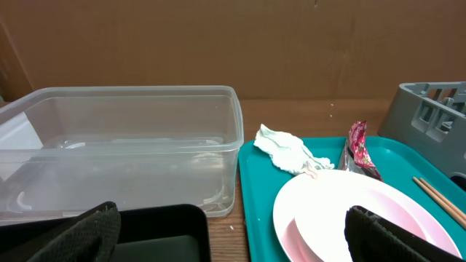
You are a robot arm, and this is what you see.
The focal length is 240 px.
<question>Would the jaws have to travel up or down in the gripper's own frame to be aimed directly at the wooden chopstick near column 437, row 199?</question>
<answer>Down</answer>
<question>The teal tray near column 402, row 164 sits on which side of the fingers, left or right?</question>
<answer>Right</answer>
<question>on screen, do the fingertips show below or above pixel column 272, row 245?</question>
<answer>Above</answer>
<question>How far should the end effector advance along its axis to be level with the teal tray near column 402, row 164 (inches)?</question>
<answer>10.1 in</answer>
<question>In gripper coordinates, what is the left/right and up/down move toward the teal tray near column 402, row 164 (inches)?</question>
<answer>11.0 in to the right and 5.8 in down</answer>
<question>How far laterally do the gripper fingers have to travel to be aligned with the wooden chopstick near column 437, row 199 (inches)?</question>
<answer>10.9 in to the right</answer>
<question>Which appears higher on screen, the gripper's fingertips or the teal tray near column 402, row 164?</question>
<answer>The teal tray near column 402, row 164</answer>
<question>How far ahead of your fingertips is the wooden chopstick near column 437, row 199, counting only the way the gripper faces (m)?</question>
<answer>0.174 m</answer>
